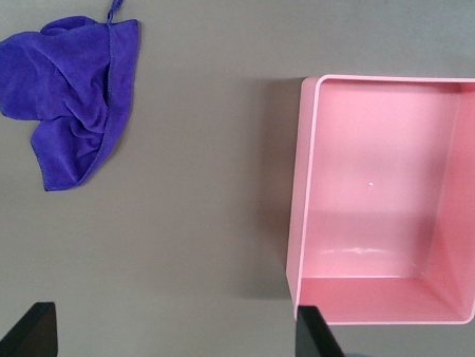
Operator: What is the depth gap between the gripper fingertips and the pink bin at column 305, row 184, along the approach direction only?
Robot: 34.8 centimeters more.
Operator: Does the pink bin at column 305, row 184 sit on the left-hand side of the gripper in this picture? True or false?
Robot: False.
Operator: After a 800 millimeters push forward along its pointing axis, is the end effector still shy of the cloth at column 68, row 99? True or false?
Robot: False.
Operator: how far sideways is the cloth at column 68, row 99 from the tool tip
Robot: 16.7 centimeters left, roughly.
